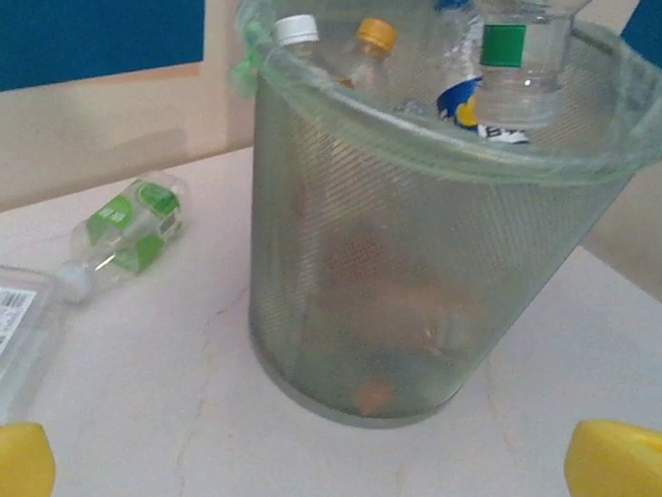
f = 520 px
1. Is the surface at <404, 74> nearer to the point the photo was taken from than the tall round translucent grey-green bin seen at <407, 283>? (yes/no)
no
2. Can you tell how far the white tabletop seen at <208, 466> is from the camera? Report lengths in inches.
14.8 in
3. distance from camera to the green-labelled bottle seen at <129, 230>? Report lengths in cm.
46.9 cm
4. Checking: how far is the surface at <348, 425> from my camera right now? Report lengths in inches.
16.6 in
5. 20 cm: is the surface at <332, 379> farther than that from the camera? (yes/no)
yes
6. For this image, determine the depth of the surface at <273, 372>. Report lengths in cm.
43.2 cm
